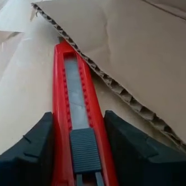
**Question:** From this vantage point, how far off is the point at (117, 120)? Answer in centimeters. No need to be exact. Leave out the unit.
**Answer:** 10

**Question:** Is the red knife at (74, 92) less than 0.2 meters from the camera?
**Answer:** yes

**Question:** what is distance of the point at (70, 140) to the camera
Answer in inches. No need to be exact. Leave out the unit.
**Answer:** 3

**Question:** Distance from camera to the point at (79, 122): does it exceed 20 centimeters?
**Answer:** no

